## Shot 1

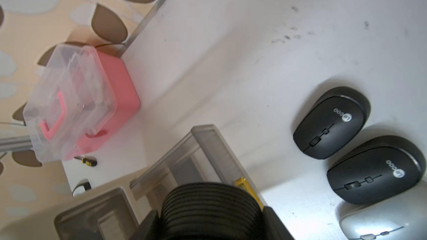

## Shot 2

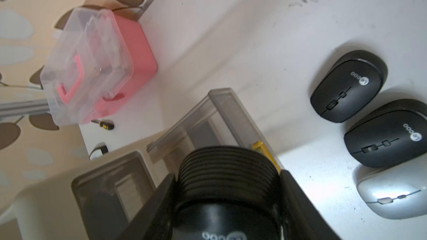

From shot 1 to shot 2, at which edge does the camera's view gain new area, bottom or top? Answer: bottom
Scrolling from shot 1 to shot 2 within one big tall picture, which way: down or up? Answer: down
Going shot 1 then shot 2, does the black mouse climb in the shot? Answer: yes
